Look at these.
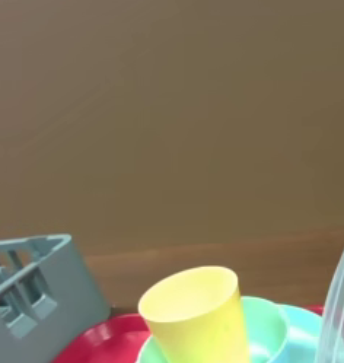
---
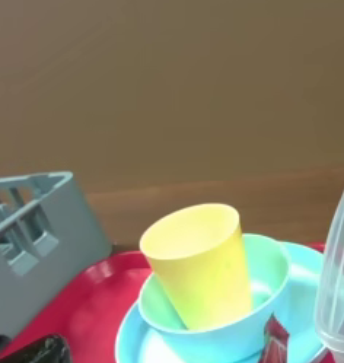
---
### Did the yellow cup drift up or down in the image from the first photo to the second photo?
Up

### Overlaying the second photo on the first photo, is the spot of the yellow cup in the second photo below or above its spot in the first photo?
Above

